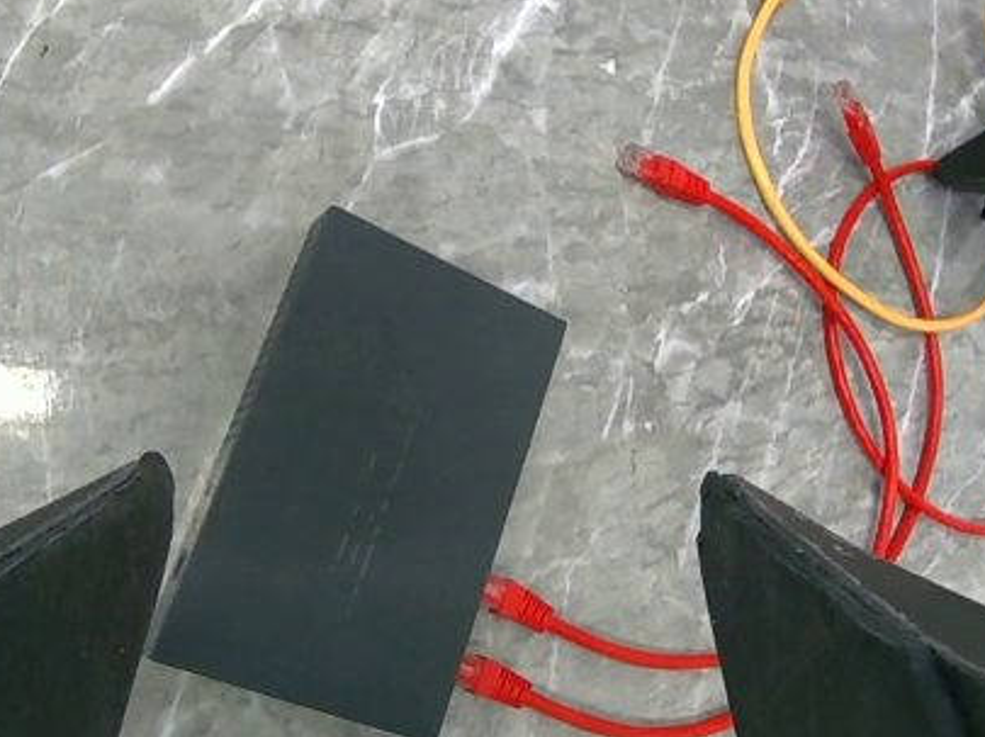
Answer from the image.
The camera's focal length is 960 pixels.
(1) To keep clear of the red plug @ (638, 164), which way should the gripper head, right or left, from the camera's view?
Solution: left
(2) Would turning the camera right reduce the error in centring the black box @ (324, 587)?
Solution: no
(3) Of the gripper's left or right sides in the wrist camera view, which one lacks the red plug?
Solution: left
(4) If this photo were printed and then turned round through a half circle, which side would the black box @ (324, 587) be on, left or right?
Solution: right
